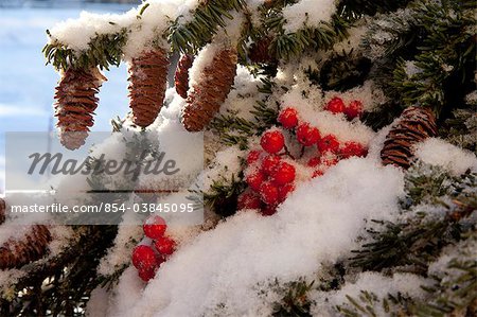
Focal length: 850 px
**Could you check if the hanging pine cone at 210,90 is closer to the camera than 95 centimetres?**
yes

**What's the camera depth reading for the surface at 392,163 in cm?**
51.6 centimetres

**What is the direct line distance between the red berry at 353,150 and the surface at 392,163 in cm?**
3.7 centimetres

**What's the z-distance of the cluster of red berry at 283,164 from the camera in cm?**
53.8 centimetres

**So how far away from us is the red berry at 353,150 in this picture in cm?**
54.7 centimetres

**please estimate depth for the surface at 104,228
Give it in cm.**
61.9 centimetres

